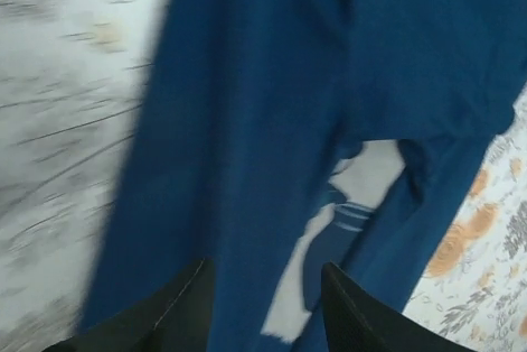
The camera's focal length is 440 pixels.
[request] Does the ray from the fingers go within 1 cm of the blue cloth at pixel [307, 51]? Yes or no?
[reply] No
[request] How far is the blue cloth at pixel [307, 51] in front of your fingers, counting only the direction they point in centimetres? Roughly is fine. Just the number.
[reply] 12
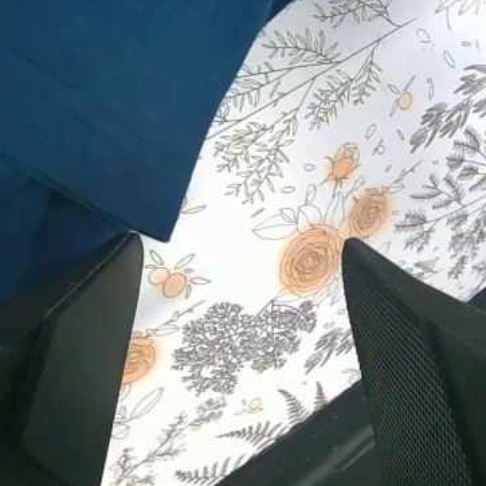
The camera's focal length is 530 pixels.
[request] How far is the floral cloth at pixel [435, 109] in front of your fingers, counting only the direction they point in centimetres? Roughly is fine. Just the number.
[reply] 13
